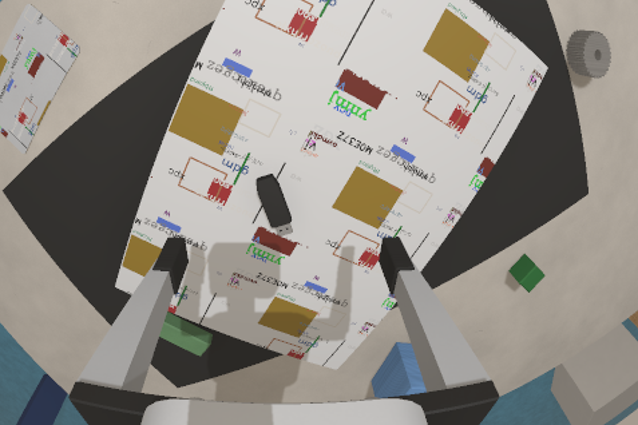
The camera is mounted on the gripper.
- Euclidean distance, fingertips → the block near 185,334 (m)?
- It measures 0.152 m.
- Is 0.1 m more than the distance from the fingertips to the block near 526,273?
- no
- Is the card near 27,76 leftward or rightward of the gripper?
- It's left for the card near 27,76.
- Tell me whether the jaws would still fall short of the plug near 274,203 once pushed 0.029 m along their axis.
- yes
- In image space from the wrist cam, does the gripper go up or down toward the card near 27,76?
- Up, in its own frame.
